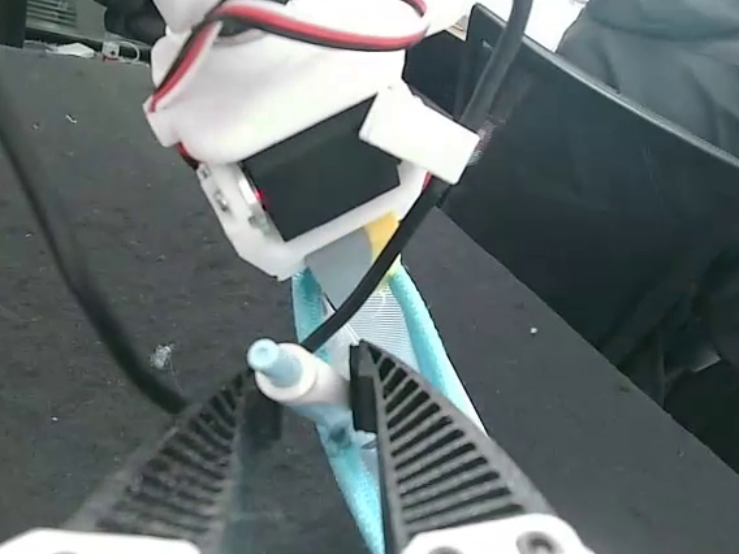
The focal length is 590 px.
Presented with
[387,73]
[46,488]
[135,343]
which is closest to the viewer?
[387,73]

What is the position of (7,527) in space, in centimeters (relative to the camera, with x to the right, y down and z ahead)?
(-13.7, 9.5, 22.1)

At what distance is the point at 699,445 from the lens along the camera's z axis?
0.459 metres

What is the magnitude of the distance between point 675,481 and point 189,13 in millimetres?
431

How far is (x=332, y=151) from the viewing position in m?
0.122

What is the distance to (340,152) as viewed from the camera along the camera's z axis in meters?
0.123

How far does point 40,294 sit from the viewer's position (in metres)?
0.315

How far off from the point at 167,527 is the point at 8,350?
0.247m

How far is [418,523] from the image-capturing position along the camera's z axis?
0.083 metres

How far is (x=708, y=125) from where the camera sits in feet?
2.390

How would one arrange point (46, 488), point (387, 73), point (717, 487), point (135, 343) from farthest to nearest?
point (717, 487)
point (135, 343)
point (46, 488)
point (387, 73)

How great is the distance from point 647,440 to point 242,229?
1.329 ft

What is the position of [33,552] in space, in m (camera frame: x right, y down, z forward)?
(-0.041, 0.033, 0.071)

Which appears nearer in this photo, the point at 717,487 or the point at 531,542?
the point at 531,542

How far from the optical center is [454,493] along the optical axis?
8.8 centimetres

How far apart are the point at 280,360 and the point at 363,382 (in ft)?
0.066

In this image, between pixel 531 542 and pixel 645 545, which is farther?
pixel 645 545

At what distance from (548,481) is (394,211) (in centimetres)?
27.9

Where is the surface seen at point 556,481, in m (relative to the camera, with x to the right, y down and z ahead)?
(0.113, 0.124, 0.365)

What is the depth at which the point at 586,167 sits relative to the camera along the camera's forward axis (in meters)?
0.722

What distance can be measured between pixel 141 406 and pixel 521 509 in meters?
0.241

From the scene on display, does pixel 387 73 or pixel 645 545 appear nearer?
pixel 387 73

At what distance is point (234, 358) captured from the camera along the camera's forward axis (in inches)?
13.09
